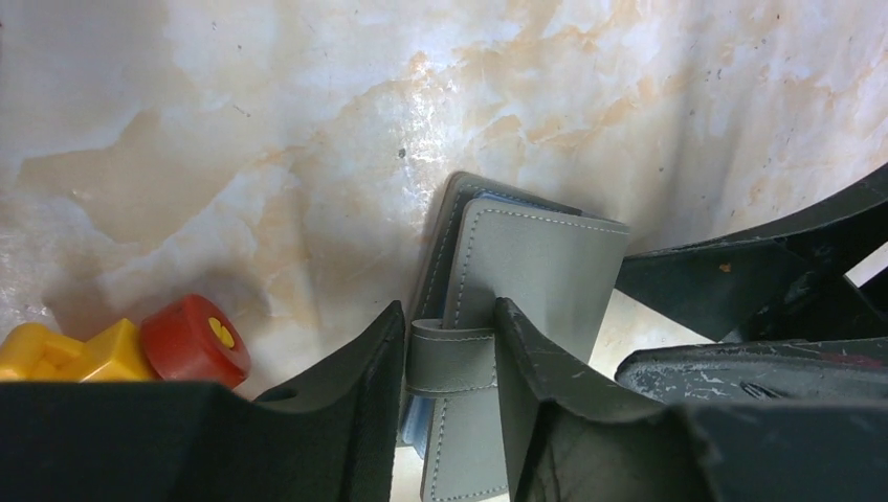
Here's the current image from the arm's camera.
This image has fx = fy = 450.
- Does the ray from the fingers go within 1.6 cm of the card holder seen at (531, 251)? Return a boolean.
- False
